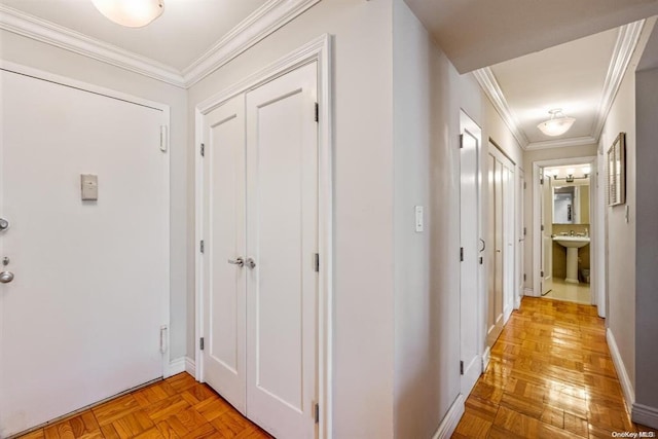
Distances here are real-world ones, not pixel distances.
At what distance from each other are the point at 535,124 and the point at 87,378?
483 cm

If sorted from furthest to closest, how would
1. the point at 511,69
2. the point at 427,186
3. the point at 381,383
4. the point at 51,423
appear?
the point at 511,69, the point at 51,423, the point at 427,186, the point at 381,383

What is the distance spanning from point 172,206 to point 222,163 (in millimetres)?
604

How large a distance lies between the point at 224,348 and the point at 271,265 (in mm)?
783

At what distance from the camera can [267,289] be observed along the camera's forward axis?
1622mm

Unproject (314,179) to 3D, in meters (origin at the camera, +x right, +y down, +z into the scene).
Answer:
(-0.07, -0.19, 1.39)

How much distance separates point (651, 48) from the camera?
155 cm

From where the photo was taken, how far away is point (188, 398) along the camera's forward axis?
1957 millimetres

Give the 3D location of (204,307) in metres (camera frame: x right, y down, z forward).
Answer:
(-0.90, 0.64, 2.12)

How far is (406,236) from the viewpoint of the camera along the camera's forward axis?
1.24m

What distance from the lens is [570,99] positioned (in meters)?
2.80

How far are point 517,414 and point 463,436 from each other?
449 millimetres

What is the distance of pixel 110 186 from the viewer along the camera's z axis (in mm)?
1912

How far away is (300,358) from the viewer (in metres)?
1.46

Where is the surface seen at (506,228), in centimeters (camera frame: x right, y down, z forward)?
(198, 10, 327)

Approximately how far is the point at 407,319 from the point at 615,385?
2.09 meters

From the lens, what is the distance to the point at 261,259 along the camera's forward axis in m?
1.66

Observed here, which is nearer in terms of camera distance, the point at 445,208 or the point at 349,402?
the point at 349,402

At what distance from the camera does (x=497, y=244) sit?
293 centimetres

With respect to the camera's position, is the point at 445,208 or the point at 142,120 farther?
the point at 142,120

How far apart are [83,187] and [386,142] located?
185 centimetres

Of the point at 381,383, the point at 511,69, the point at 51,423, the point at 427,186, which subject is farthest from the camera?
the point at 511,69
